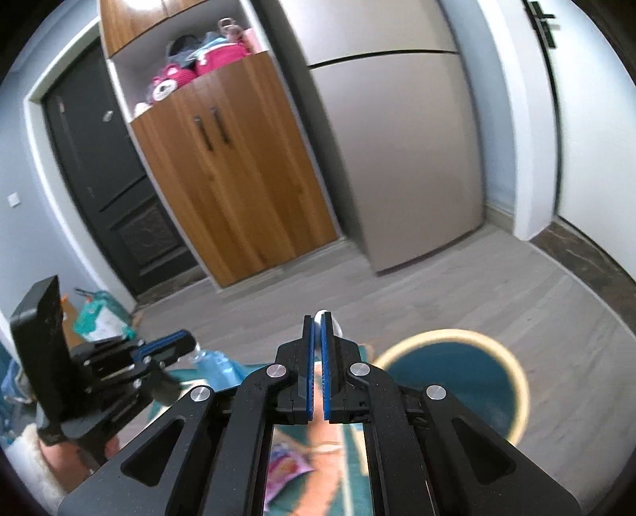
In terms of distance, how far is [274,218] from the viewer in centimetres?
96.0

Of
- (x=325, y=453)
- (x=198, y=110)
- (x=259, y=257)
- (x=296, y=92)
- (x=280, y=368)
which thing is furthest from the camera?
(x=259, y=257)

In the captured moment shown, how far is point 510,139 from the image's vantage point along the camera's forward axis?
0.609 metres

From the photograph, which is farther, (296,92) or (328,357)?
(296,92)

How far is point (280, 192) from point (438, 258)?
668 millimetres

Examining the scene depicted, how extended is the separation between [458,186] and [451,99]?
33.2 cm

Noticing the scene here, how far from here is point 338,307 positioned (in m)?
0.866

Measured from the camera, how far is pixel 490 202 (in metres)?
0.891

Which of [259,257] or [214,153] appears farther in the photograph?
[259,257]

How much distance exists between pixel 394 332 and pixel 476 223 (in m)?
0.620

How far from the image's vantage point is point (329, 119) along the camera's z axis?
0.601 m

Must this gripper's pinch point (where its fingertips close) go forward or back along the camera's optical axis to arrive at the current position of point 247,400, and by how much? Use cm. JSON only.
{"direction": "back", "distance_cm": 6.6}

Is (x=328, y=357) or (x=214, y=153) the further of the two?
(x=214, y=153)

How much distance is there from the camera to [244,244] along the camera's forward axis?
0.989 meters

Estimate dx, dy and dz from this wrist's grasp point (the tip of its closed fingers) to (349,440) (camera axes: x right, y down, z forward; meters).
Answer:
(0.044, 0.225, 0.158)

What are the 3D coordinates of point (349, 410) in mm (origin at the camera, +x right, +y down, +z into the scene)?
(10, 46, 66)

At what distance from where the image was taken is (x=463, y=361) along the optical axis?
345 millimetres

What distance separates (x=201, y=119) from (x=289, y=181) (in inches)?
16.57

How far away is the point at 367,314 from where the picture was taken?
797mm

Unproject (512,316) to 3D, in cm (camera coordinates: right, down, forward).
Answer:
(58.5, 16.4, 55.6)

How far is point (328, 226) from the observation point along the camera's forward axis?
40.89 inches

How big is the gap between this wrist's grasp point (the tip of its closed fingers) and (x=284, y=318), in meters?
0.809

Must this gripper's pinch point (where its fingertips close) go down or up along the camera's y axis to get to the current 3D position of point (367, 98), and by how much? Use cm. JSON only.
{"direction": "up", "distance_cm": 51.0}

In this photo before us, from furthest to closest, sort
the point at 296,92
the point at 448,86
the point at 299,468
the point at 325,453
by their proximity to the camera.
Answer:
1. the point at 296,92
2. the point at 448,86
3. the point at 325,453
4. the point at 299,468

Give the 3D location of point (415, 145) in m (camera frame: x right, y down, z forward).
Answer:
(0.310, -0.377, 0.677)

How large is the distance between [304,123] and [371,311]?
0.772 metres

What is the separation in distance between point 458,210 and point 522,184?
303mm
